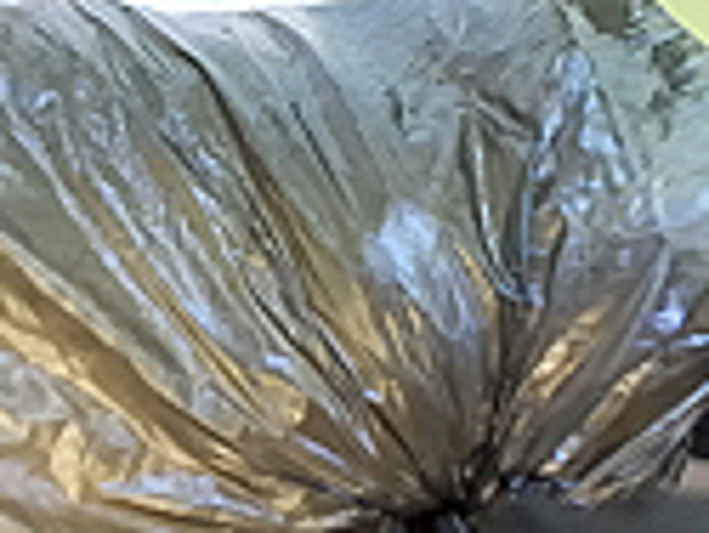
Measure how far the trash bag at (309,240) and point (25,326) are from each other.
(A) 11.1 cm
(B) 7.1 cm
Answer: (B) 7.1 cm
What is the depth value of the trash bag at (309,240)?
(A) 7.7 cm
(B) 12.4 cm
Answer: (B) 12.4 cm
How far back from the lens is point (59,116)?
(A) 23.2 cm
(B) 13.3 cm
Answer: (B) 13.3 cm
Give the depth of point (99,93) relative to the camera.
(A) 29.5 cm
(B) 13.4 cm
Answer: (B) 13.4 cm
Distance between point (348,484) and point (138,473) please
(A) 2.4 cm
(B) 4.8 cm
Answer: (B) 4.8 cm
Report the depth value at point (167,121).
(A) 27.2 cm
(B) 109.6 cm
(C) 54.6 cm
(D) 13.5 cm
Answer: (D) 13.5 cm
Give the depth of point (348,484) relative to the camera.
(A) 24.9 cm
(B) 11.9 cm
Answer: (B) 11.9 cm
